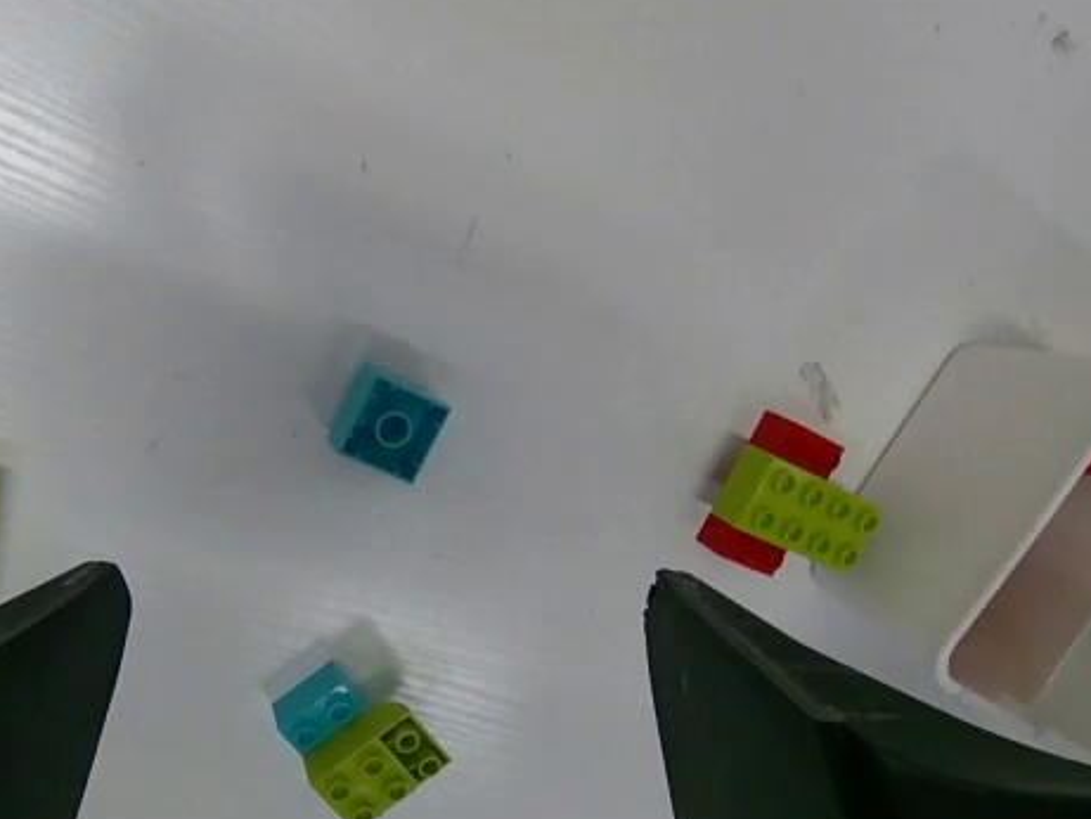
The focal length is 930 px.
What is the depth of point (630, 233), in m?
0.352
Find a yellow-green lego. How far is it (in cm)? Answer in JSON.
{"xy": [379, 758], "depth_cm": 35.0}
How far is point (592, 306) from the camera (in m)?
0.358
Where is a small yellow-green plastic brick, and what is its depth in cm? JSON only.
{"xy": [775, 500], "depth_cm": 36.4}
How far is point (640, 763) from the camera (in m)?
0.441
